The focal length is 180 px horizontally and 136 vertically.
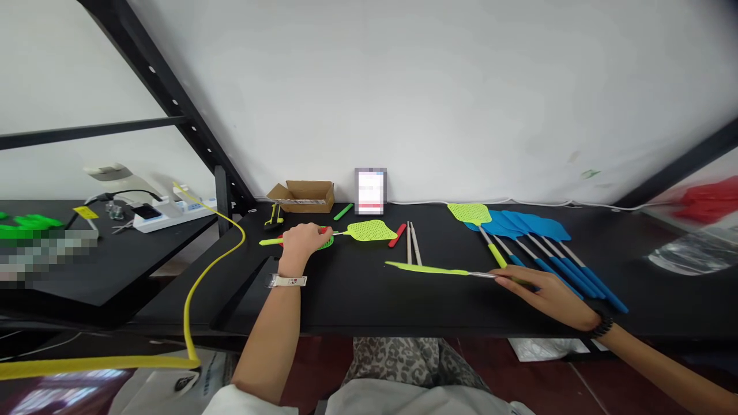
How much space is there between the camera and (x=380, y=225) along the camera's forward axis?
45.8cm

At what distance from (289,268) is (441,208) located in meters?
0.438

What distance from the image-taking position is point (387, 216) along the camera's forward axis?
20.06 inches

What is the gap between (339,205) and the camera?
0.561 m

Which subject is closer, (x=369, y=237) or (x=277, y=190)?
(x=369, y=237)

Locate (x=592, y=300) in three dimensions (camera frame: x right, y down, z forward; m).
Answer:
(0.359, 0.200, 0.300)

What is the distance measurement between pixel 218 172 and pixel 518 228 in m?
0.772

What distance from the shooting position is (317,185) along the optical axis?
531mm

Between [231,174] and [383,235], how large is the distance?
0.445 meters

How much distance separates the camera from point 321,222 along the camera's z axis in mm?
485

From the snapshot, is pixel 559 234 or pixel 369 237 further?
pixel 559 234

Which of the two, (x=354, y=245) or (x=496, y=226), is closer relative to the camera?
(x=354, y=245)

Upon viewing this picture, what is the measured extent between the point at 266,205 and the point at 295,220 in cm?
14.9

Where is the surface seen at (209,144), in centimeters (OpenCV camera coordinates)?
(-37.3, -19.3, 41.9)

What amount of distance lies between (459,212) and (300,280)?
43.9cm

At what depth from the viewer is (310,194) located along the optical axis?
22.47 inches

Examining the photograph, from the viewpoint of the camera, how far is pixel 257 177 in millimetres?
528

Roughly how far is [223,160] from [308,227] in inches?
13.10

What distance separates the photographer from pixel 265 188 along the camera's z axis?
0.557 metres

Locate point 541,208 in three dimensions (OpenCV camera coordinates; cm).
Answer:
(55.0, 0.2, 59.7)

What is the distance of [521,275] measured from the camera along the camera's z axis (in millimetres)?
268
